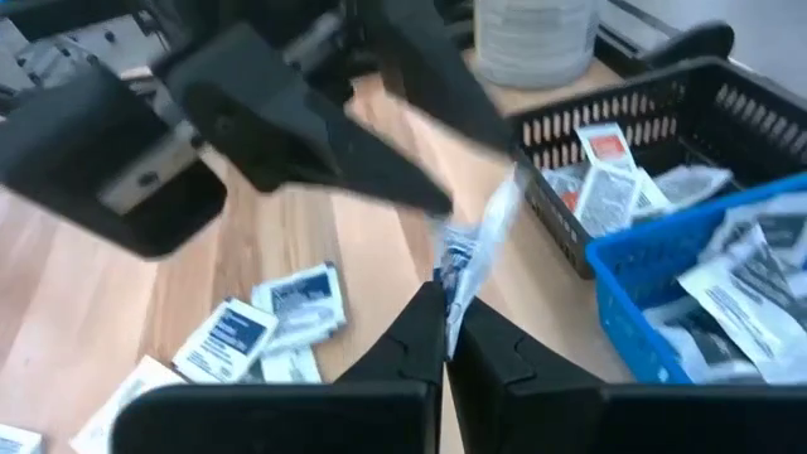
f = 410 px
Input: which direction does the dark blue label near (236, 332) need to be dragged to reach the blue bin near (639, 259), right or left?
Output: right
Input: Keeping the dark blue label where it is, which way must the black bin near (701, 114) be moved to reach it, right or left?
Output: left
Input: Relative to the photo, should the blue bin near (639, 259) be pushed down or up so it arrives at the dark blue label?
Output: down
Input: Which way must the small white packet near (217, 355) move to reach the black bin near (701, 114), left or right?
Output: right
Input: If the robot picked up the blue bin near (639, 259), which way would it have to carry it in the image to reach the small white packet, down or up?
Output: down
